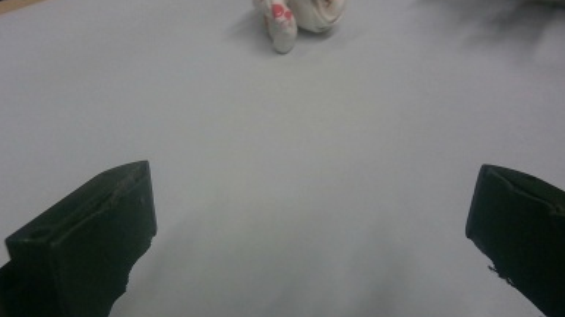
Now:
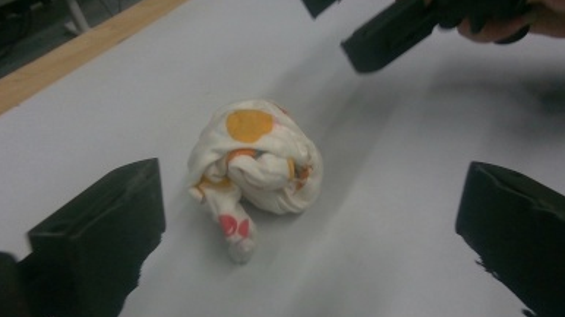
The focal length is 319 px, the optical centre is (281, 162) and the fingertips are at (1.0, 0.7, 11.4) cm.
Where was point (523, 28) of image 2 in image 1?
out of view
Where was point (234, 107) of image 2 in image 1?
out of view
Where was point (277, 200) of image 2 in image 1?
[312, 11]
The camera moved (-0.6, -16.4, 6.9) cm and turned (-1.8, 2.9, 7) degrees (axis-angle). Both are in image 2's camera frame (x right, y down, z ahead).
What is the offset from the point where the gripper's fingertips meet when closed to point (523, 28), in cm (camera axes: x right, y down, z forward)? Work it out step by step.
Same point in image 1: out of view, so can't triangulate
Depth ~ 23.8 cm
Right of the camera ~ 18.3 cm
Down from the camera ~ -10.2 cm
Offset = (right, down, depth) - fingertips = (18.3, -10.2, 23.8) - (1.0, 0.7, 11.4) = (17.3, -10.9, 12.4) cm
Between the fingers? no
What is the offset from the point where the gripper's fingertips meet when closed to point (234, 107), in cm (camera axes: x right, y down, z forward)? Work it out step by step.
Same point in image 1: out of view, so can't triangulate
Depth ~ 19.8 cm
Right of the camera = (x - centre x) * depth / focal length = (234 - 281) * 19.8 / 319 = -2.9 cm
Down from the camera = (y - centre y) * depth / focal length = (107 - 162) * 19.8 / 319 = -3.4 cm
Offset = (right, down, depth) - fingertips = (-2.9, -3.4, 19.8) - (1.0, 0.7, 11.4) = (-3.9, -4.1, 8.4) cm
Between the fingers? no
